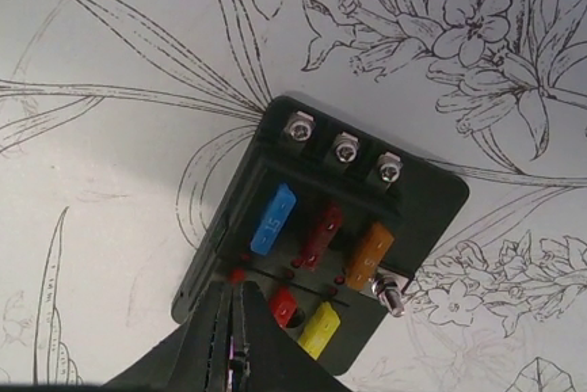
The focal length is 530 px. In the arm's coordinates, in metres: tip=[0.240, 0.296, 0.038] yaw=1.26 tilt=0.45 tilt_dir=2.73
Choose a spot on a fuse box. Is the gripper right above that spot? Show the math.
Fuse box: at (435, 210)
Where the gripper would land: (216, 266)
Error right in the image ≈ 0.071 m
Error up in the image ≈ 0.012 m
Image right, in the arm's axes = (cos(yaw), sin(yaw)) = (cos(1.26), sin(1.26)) = (0.306, 0.952)
Image up, in the arm's axes = (-sin(yaw), cos(yaw)) = (-0.952, 0.306)
Move = error right * image right + error up * image up = 0.071 * (0.306, 0.952) + 0.012 * (-0.952, 0.306) = (0.010, 0.071) m
New position = tip + move = (0.240, 0.296) + (0.010, 0.071) = (0.250, 0.367) m
Length of the move = sqrt(0.010^2 + 0.071^2) = 0.072 m
Lined up (within 0.02 m)? 0.072 >= 0.02, so no
